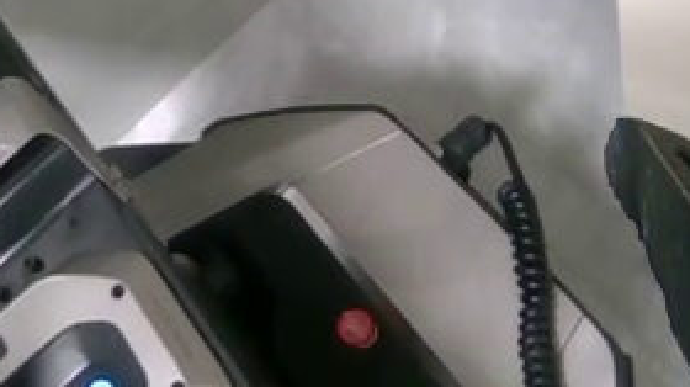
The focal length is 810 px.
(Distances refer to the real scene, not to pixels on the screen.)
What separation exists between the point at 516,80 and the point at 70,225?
47.4 centimetres

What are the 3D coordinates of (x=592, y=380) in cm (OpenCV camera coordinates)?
(19.3, 14.8, 67.2)

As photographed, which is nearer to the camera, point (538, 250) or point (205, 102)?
point (538, 250)

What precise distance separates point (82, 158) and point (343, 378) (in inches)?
11.48

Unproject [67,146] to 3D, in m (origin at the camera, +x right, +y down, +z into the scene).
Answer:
(-0.195, -0.033, 0.546)

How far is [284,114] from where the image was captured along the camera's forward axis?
30.30 inches

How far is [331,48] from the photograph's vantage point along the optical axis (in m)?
0.910

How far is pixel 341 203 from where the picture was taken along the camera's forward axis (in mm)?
727

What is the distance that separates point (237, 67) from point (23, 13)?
26.1cm

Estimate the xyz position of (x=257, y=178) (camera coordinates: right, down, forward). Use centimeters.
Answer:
(-8.2, -1.4, 74.3)

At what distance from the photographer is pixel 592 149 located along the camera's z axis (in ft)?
2.565

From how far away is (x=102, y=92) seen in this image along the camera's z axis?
0.938 meters

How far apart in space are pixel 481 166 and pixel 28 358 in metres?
0.430

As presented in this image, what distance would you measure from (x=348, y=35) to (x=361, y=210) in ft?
0.870

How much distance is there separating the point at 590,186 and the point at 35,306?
1.661 ft

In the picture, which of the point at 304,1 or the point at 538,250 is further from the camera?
the point at 304,1

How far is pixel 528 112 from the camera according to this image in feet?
2.658

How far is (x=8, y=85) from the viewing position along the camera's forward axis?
0.574 meters

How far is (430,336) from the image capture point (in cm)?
68.5

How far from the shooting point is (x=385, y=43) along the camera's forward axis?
0.884 metres
